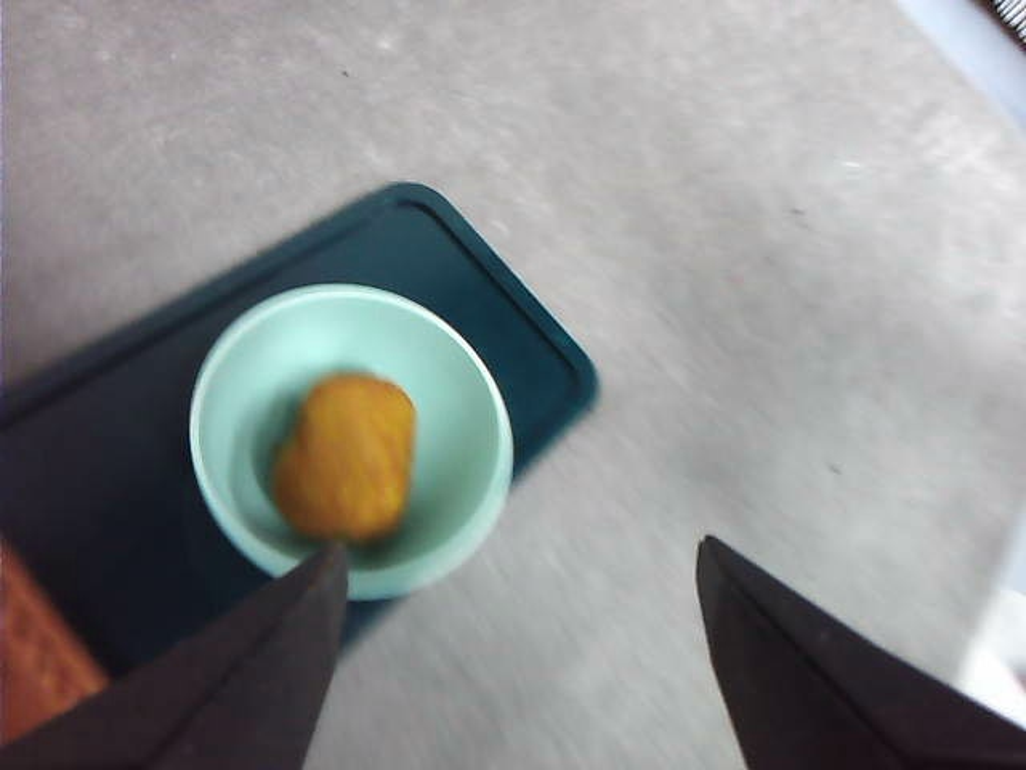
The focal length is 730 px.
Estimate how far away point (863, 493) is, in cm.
45.2
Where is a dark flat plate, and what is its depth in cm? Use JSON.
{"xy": [483, 307], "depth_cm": 39.6}
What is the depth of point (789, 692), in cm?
8.8
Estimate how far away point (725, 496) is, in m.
0.41
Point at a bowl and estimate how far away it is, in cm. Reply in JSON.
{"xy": [258, 377], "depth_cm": 30.8}
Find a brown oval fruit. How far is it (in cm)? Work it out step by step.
Location: (345, 457)
Edges: (278, 449), (410, 463)
Size in the image = sqrt((410 - 278)**2 + (463 - 449)**2) = 133 px
Actual size ~ 5.6 cm
Distance from the camera = focal length * actual size / size in the image = 730 * 5.6 / 133 = 30.7 cm
